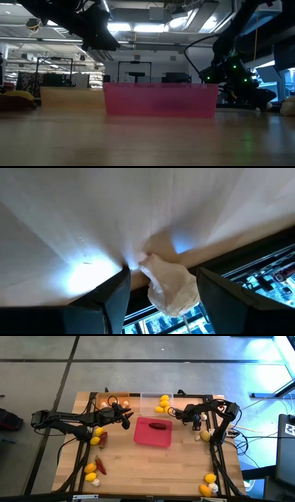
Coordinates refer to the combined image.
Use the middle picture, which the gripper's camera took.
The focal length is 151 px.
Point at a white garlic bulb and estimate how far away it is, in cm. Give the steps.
Pixel: (171, 289)
Edge pixels: (164, 261), (180, 316)
Apparent size = sqrt((180 - 164)^2 + (316 - 261)^2) = 57 px
Real size: about 4.1 cm
Distance = focal length * real size / apparent size = 151 * 4.1 / 57 = 10.9 cm
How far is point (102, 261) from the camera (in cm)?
8.6
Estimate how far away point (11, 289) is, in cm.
7.4
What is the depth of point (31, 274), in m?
0.072
